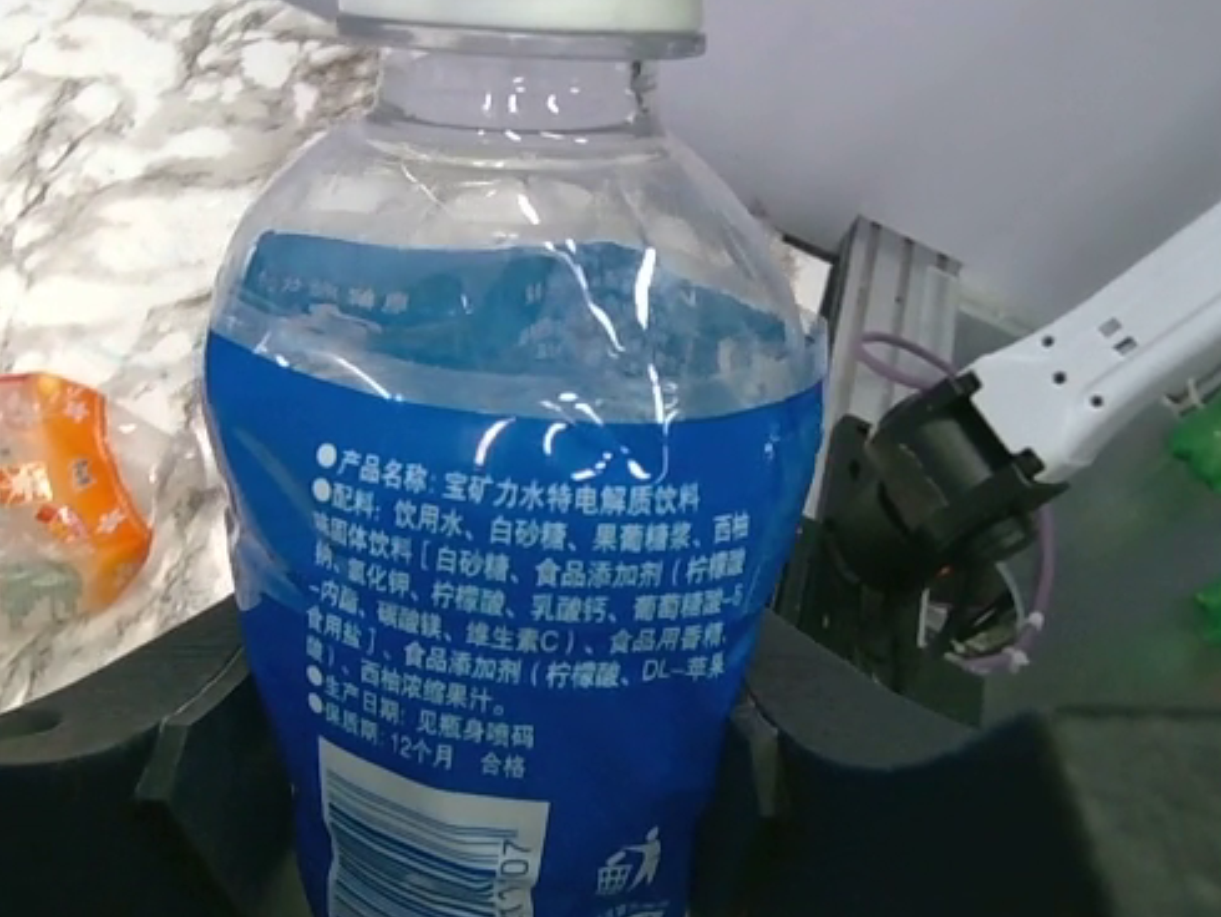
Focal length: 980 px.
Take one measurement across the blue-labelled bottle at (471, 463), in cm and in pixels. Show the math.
Actual span ≈ 5.2 cm
Edges: (220, 463), (813, 463)
Span in the image = 813 - 220 = 593 px
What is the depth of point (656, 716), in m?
0.081
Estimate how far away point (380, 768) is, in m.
0.084
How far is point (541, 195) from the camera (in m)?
0.080
